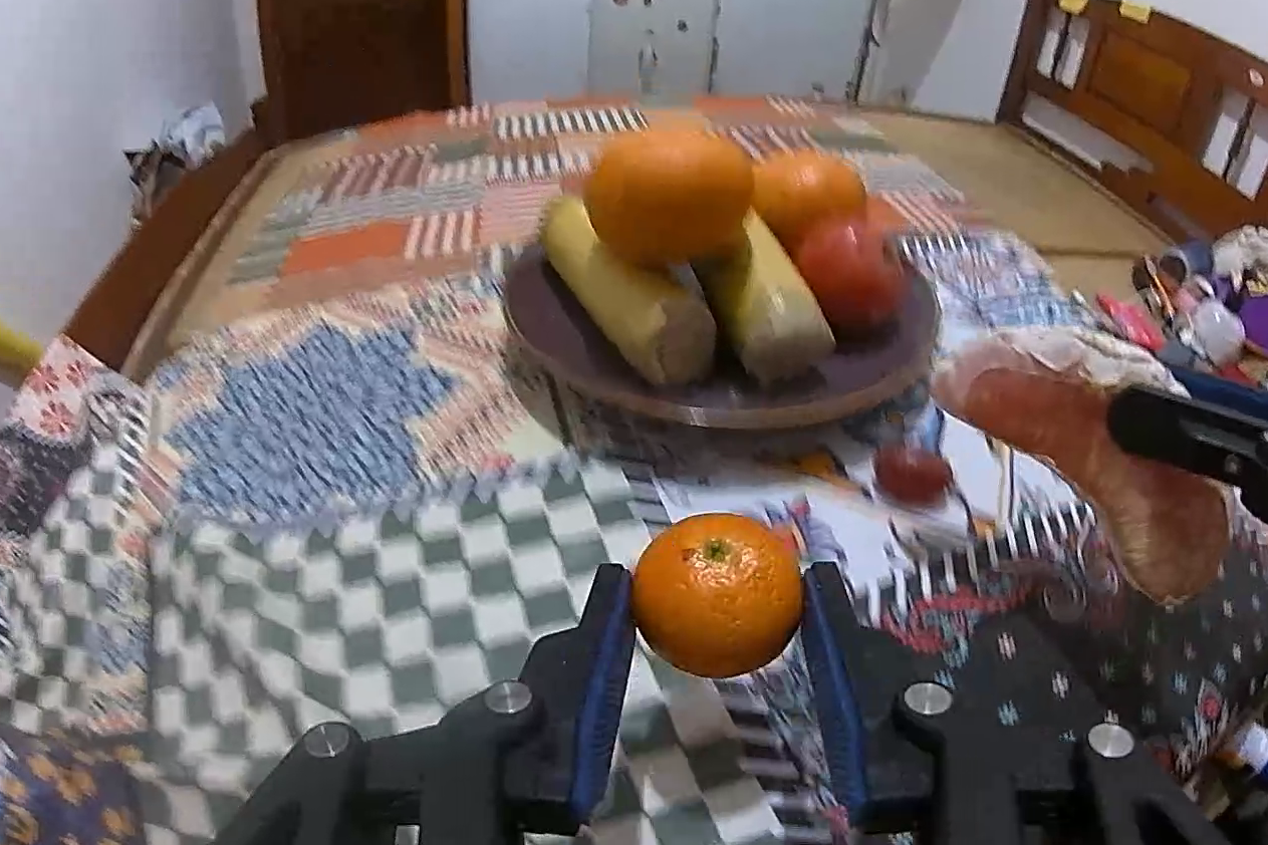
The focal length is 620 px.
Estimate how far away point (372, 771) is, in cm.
6.2
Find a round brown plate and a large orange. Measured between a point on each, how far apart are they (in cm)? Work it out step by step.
Round brown plate: pixel (872, 369), depth ≈ 23.8 cm
Large orange: pixel (717, 595), depth ≈ 10.6 cm
Offset across the image ≈ 8.0 cm
Depth offset = 23.8 - 10.6 = 13.2 cm
Total distance = sqrt(offset across the image^2 + depth offset^2) = sqrt(8.0^2 + 13.2^2) = 15.4 cm
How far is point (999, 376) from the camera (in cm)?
15.7
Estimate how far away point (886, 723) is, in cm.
7.5
